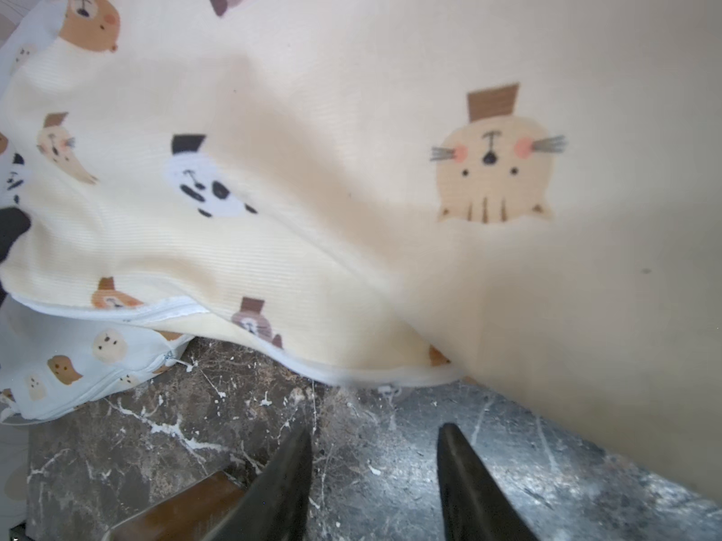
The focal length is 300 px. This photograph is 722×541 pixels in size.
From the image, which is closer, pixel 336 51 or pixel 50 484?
pixel 336 51

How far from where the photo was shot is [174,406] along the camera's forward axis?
323 millimetres

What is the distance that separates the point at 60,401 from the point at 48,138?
1.143ft

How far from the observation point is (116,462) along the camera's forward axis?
0.382 metres

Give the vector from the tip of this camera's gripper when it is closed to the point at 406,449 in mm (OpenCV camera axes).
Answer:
(24, 53, 92)

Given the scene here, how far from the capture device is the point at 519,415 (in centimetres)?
15.6

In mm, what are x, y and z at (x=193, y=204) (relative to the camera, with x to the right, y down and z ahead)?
(-68, -25, 126)

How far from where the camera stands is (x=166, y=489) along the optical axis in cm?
32.1

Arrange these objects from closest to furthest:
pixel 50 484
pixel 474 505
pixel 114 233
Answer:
pixel 474 505 < pixel 114 233 < pixel 50 484

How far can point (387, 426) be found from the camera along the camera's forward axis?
0.196m

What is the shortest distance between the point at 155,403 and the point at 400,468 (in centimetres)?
29.6

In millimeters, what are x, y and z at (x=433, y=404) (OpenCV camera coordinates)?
(44, 75, 181)

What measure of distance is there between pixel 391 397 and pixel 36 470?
68.5cm

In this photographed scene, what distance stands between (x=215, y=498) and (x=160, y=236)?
20.9 cm

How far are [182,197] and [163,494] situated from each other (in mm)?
342

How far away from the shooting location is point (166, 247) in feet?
0.453

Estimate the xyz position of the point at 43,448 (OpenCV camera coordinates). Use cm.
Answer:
(-51.7, 27.1, 51.3)

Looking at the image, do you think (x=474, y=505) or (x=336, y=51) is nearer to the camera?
(x=474, y=505)

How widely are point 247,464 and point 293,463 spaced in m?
0.222

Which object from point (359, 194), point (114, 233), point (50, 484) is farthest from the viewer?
point (50, 484)

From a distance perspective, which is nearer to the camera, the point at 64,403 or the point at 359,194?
the point at 359,194

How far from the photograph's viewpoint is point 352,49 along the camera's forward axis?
100mm

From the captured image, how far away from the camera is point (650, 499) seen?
128mm

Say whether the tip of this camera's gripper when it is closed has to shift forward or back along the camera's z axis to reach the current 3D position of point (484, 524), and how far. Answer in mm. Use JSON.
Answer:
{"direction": "back", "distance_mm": 36}

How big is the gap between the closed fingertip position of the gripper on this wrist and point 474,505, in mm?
38

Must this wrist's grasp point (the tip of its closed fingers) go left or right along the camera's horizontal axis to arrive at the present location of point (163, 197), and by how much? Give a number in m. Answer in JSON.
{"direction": "left", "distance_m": 0.087}

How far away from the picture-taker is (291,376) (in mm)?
242
